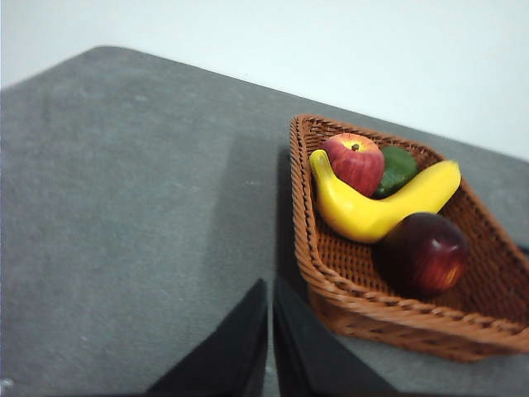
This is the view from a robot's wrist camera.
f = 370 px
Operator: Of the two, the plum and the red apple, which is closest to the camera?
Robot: The plum is the nearer one.
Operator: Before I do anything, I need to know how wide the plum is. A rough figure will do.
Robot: Something like 7 centimetres.
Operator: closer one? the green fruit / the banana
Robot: The banana is closest.
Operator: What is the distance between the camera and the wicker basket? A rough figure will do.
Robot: I'd say 22 centimetres.
